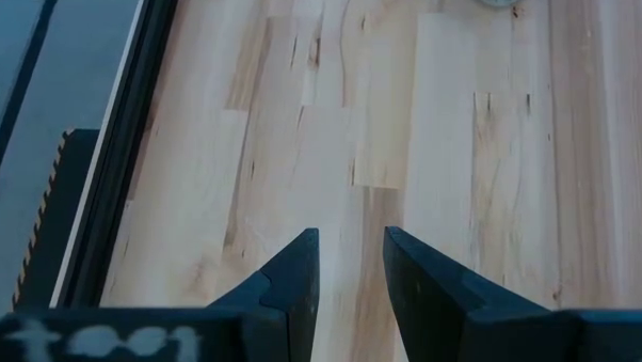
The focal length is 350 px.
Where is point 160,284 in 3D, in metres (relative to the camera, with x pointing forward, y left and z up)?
(0.263, 0.123, -0.079)

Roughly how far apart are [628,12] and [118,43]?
1660mm

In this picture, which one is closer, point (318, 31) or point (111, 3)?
point (318, 31)

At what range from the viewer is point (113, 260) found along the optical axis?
0.276 m

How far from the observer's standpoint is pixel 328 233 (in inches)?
9.84

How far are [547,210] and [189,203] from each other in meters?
0.261

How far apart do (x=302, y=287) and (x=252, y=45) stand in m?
0.282

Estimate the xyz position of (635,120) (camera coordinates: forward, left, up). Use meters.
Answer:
(0.230, -0.213, 0.041)

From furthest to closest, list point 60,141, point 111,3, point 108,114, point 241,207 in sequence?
point 111,3, point 60,141, point 108,114, point 241,207

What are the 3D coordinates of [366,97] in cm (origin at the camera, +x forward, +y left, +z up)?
(27.2, -3.6, 6.6)

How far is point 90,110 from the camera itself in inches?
53.96

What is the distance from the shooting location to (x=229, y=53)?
308 millimetres

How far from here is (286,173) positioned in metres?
0.268

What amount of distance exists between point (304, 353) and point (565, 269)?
8.45 inches

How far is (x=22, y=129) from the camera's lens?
1430mm

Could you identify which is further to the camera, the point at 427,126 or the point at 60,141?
the point at 60,141

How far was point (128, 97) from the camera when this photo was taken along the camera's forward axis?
0.297 meters

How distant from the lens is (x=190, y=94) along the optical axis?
0.997 ft

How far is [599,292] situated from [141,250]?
32.2 cm

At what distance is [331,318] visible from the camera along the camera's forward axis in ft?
0.769

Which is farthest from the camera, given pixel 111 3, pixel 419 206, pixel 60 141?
pixel 111 3

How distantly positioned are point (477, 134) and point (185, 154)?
0.231 meters

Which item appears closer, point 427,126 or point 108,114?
point 427,126
